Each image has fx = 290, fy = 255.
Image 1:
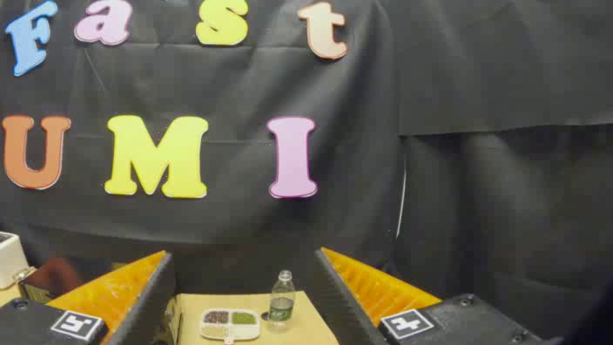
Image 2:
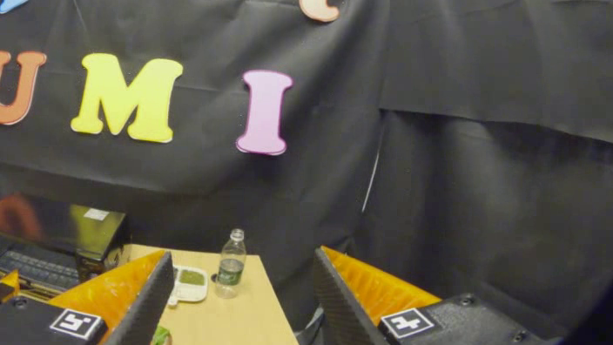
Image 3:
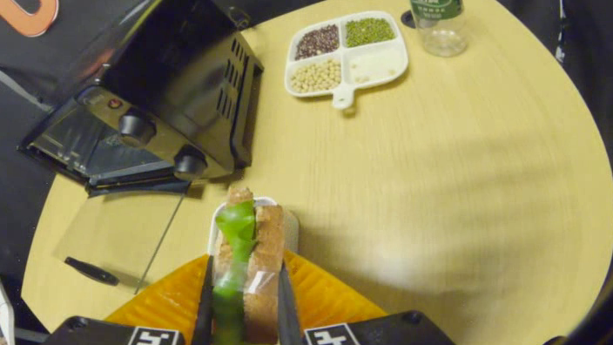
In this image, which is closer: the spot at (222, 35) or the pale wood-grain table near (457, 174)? the pale wood-grain table near (457, 174)
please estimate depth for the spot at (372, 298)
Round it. 20 cm
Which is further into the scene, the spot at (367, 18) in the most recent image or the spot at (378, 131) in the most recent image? the spot at (367, 18) in the most recent image
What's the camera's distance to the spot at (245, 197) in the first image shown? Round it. 88 cm
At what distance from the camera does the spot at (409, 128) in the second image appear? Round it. 86 cm
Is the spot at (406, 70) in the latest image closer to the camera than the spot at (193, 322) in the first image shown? yep
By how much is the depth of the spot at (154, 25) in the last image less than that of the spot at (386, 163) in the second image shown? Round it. 74 cm
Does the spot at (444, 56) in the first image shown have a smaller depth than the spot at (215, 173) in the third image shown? nope
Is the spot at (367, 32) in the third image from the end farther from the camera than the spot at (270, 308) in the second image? yep
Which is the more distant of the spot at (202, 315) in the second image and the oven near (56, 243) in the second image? the spot at (202, 315) in the second image
